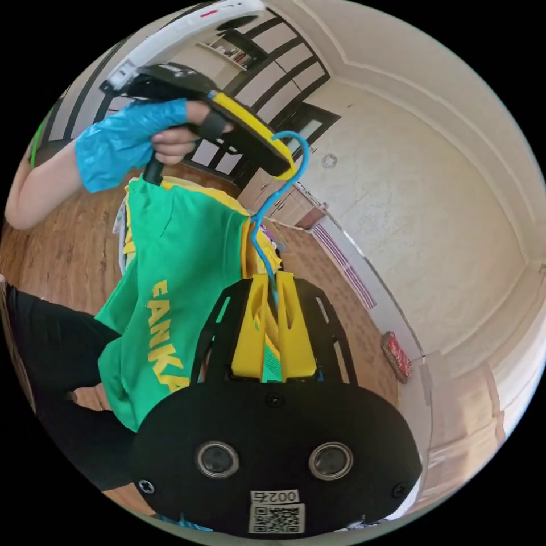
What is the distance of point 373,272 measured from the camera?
1754mm

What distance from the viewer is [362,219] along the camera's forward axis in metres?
1.789

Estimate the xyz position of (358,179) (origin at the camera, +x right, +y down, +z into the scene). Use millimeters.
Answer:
(1103, -1277, 1735)

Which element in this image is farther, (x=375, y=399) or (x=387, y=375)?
(x=387, y=375)

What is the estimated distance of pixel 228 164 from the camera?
2636mm

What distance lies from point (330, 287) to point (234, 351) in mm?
1380

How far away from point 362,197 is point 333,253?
2.779 ft

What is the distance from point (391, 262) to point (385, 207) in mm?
687

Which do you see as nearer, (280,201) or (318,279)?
(318,279)

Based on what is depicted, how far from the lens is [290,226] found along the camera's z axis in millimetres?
1667

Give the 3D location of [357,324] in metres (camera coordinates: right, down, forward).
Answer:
(0.731, 0.438, 1.282)

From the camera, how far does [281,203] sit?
76.40 inches

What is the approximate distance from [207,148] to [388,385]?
4.023 m

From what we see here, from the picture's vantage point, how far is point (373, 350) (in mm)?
1214

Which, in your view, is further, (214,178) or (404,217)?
(214,178)

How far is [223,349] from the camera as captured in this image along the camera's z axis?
0.214ft

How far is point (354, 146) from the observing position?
5.480ft

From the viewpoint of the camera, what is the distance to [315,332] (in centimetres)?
7.4

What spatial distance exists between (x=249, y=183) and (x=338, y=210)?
139.1cm

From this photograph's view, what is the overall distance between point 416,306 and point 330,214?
5.318 ft

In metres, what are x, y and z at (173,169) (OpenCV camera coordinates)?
(-1.522, -1.562, 1.766)

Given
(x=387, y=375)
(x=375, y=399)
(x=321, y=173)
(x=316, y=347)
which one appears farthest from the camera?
(x=321, y=173)

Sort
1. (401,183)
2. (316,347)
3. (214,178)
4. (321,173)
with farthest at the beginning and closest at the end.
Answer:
(214,178) > (321,173) > (401,183) > (316,347)
